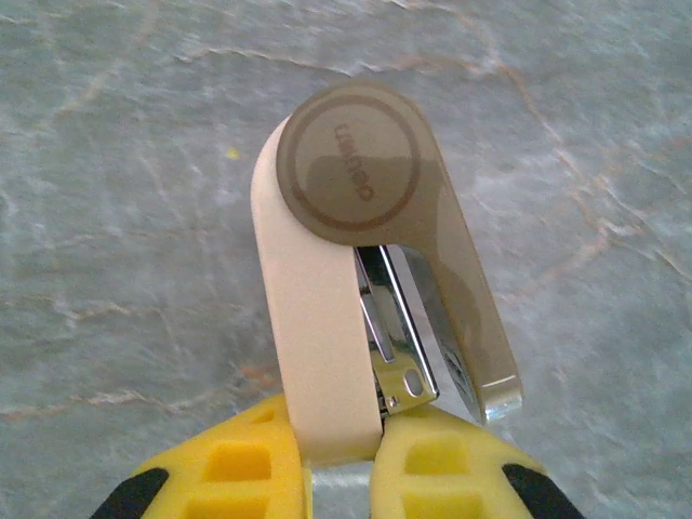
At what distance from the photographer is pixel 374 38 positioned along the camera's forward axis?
13.2 centimetres

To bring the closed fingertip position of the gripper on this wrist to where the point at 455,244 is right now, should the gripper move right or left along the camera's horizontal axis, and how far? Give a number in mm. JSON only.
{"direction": "right", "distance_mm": 17}

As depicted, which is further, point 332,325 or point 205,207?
point 205,207

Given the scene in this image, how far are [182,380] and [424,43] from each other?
5.08 inches

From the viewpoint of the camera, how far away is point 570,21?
0.137m

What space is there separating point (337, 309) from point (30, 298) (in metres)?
0.107

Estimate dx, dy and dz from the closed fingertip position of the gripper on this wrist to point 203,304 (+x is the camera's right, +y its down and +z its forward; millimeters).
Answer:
(-43, -21, 36)

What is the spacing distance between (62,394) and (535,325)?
5.88 inches

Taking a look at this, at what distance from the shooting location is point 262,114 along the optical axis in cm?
12.9

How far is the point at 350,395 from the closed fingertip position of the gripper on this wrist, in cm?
2.5

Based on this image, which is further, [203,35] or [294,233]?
[203,35]

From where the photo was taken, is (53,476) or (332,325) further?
(53,476)

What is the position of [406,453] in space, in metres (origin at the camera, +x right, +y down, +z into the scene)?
(0.010, 0.031, 0.067)

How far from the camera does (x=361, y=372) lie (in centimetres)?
7.1

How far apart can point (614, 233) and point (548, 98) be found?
50mm

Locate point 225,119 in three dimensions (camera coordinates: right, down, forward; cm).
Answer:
(-3.5, -4.3, 12.9)

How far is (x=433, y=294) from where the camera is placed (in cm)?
7.3

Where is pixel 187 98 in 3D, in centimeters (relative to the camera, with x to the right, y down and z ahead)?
(-4.6, -4.9, 12.7)

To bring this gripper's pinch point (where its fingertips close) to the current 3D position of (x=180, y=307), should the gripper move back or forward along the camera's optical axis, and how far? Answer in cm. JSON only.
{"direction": "forward", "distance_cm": 3.5}

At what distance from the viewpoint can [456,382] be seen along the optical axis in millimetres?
83

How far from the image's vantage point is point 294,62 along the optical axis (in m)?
0.130

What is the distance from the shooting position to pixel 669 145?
14.2cm

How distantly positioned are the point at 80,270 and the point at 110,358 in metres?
0.028

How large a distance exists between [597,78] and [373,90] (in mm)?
113

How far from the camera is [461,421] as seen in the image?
77 mm
